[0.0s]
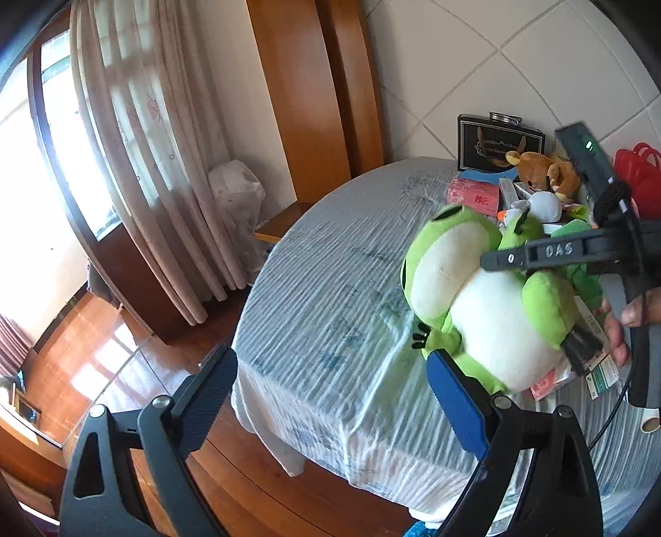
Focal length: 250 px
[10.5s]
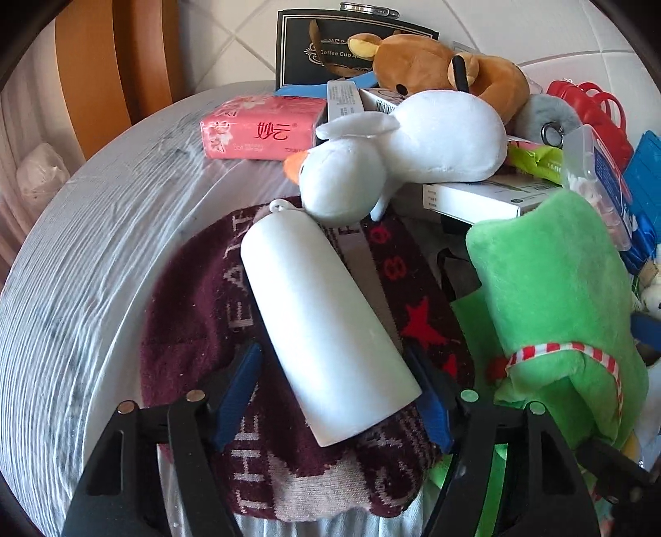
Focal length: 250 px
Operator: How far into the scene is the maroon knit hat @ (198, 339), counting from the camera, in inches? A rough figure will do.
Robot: approximately 4 inches
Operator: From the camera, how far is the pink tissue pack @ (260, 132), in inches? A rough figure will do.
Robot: approximately 8 inches
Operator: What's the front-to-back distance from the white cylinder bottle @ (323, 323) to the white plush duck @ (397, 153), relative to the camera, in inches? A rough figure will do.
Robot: approximately 1 inch
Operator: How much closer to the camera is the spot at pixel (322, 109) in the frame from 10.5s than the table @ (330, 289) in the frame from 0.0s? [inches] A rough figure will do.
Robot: 8 inches
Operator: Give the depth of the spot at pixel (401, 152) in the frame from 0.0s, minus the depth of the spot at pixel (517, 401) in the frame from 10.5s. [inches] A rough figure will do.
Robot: 30 inches
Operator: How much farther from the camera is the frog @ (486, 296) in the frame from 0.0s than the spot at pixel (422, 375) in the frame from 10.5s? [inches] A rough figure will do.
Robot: 4 inches
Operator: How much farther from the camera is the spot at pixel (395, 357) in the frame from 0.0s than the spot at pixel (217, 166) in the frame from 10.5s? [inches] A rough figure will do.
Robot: 2 inches
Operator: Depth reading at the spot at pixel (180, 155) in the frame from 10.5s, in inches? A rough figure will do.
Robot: approximately 9 inches
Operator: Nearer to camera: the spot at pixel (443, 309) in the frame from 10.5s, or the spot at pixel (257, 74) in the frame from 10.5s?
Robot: the spot at pixel (443, 309) in the frame from 10.5s
